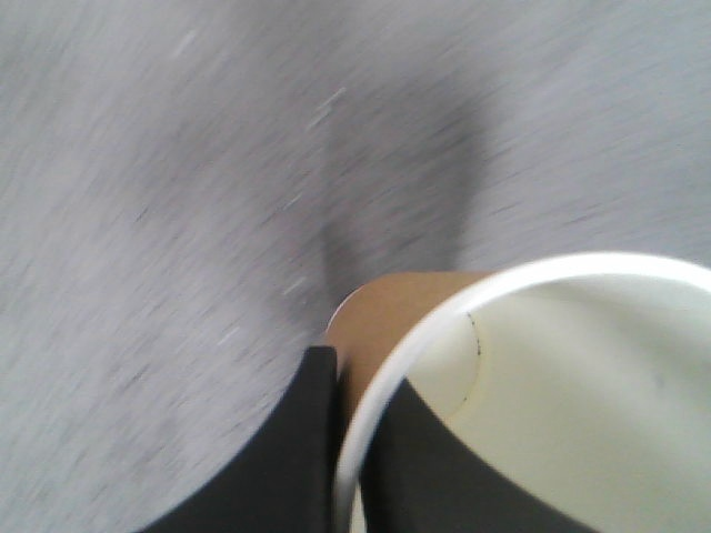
Question: depth of the surface at (519, 455)
Answer: Looks like 151 mm.

Question: What is the depth separation between the cup at (578, 378) and the surface at (283, 278), the farther of the two?
Answer: It's 107 mm farther away.

Question: Range to the surface at (277, 468)?
Answer: I'd estimate 72 mm.

Question: The cup at (578, 378) is how far from the surface at (504, 317)?
Answer: About 32 mm.

Question: How far back from the lens is the surface at (608, 402)?
Answer: Its depth is about 134 mm.

Question: Camera distance of the surface at (504, 317)?
Answer: Its depth is about 172 mm.

Question: Depth reading at the surface at (641, 141)?
Answer: Looks like 263 mm.

Question: Roughly how far is the surface at (277, 468) from the surface at (608, 402) in the actual scene?
Answer: 96 mm

